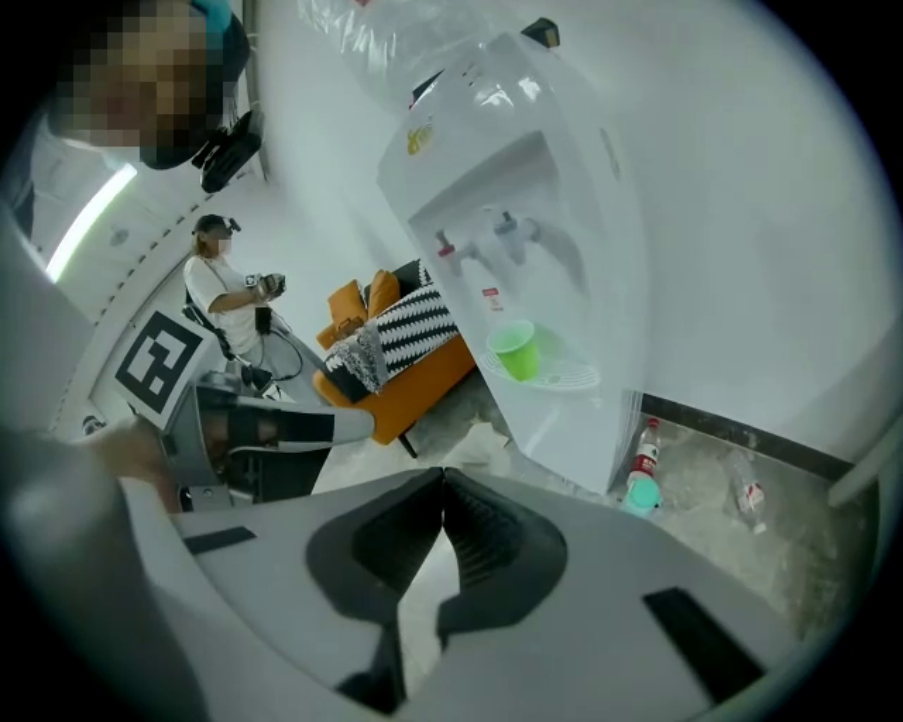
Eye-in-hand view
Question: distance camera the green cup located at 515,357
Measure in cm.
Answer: It's 28.9 cm away.

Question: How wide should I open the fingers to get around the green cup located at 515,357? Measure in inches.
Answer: My estimate is 2.2 in.

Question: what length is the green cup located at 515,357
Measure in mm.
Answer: Approximately 90 mm.

